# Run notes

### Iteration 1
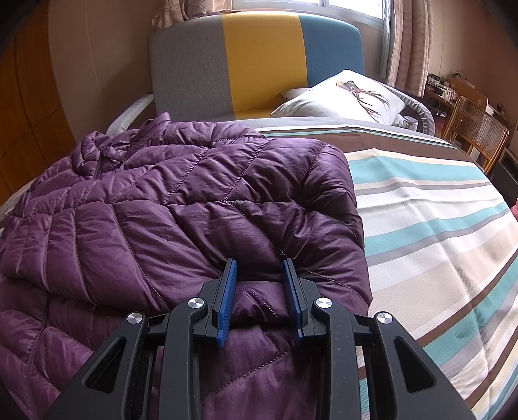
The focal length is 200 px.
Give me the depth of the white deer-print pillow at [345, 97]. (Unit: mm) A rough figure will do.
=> The white deer-print pillow at [345, 97] sits 553 millimetres from the camera.
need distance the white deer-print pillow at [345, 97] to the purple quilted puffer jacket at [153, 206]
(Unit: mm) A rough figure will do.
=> The white deer-print pillow at [345, 97] and the purple quilted puffer jacket at [153, 206] sit about 663 millimetres from each other.
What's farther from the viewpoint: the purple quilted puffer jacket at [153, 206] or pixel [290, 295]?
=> Of the purple quilted puffer jacket at [153, 206] and pixel [290, 295], the one with the larger depth is the purple quilted puffer jacket at [153, 206].
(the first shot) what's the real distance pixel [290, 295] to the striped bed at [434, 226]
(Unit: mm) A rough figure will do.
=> From pixel [290, 295] to the striped bed at [434, 226] it is 183 millimetres.

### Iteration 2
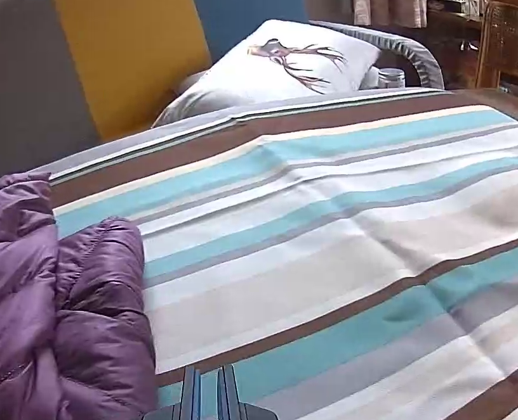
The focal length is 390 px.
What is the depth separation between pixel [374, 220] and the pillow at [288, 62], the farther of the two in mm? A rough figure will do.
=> Seen from the camera, the pillow at [288, 62] lies further off than pixel [374, 220] by about 532 millimetres.
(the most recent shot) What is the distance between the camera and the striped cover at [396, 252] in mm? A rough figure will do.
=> From the look of it, the striped cover at [396, 252] is 240 millimetres from the camera.
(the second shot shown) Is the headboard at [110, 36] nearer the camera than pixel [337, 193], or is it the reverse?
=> Between the headboard at [110, 36] and pixel [337, 193], the one closer to the camera is pixel [337, 193].
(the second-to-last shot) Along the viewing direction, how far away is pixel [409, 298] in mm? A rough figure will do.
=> Pixel [409, 298] appears at a camera distance of 111 millimetres.
